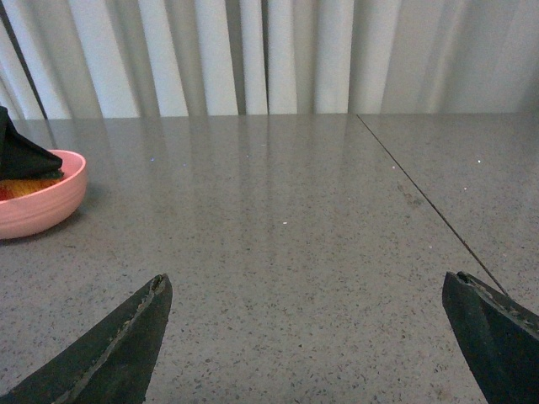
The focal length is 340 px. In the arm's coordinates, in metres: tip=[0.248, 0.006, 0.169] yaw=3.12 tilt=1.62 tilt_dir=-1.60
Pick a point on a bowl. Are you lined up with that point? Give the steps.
Bowl: pixel (38, 203)
Going straight down, the gripper lands: below the image
Gap right in the image ≈ -0.214 m
Gap up in the image ≈ 0.181 m
Image right, in the arm's axes = (cos(yaw), sin(yaw)) = (cos(3.12), sin(3.12)) = (-1.000, 0.022)
Image up, in the arm's axes = (-sin(yaw), cos(yaw)) = (-0.022, -1.000)
Move = gap right × image right + gap up × image up = -0.214 × (-1.000, 0.022) + 0.181 × (-0.022, -1.000) = (0.210, -0.186) m
Target = tip + move = (0.248, 0.006) + (0.210, -0.186) = (0.458, -0.180) m
Distance to move = √(0.210² + (-0.186)²) = 0.281 m
Lined up (within 0.02 m)? 0.281 ≥ 0.02, so no
